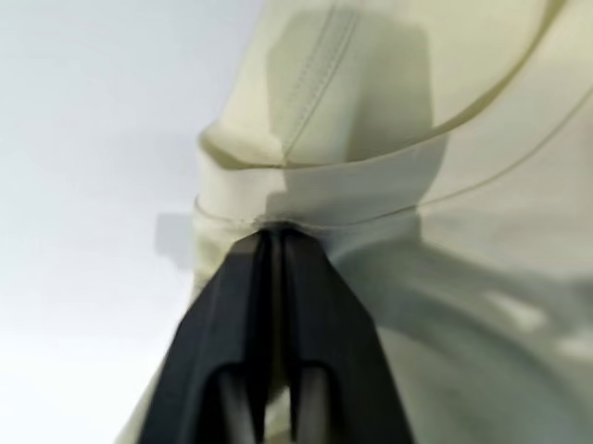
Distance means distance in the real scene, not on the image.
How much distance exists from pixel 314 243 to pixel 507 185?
0.06 metres

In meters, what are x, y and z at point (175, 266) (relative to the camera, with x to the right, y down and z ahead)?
(-0.046, 0.012, 0.107)

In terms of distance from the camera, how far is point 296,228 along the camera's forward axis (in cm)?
8.4

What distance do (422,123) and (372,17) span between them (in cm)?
3.1

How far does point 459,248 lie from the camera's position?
85 millimetres

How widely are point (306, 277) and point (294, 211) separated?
0.083ft

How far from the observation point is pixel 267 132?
0.275 ft

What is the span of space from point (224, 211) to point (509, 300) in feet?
0.31

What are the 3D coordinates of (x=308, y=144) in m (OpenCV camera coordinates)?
(0.003, -0.027, 0.083)

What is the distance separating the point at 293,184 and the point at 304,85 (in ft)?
0.09

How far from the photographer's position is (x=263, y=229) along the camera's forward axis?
82 mm

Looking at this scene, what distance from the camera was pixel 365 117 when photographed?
82 millimetres

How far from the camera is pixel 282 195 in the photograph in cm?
8.3

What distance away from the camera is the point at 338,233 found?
3.41 inches

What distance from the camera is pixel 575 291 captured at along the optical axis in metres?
0.09

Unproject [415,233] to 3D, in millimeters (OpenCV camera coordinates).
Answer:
(36, 0, 85)

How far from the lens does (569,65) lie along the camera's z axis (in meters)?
0.09

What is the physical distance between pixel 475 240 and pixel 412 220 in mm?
20
